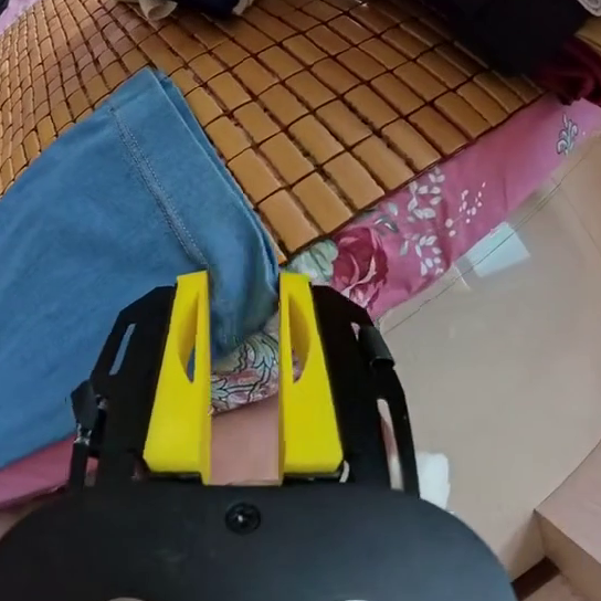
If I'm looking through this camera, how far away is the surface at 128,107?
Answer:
Roughly 18.6 cm
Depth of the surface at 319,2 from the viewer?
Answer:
Roughly 20.6 cm
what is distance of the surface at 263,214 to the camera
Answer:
Roughly 18.6 cm
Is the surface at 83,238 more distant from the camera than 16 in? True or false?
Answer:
False
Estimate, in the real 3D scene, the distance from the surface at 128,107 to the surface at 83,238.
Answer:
Roughly 10.9 cm
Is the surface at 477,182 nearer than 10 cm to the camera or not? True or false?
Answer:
False
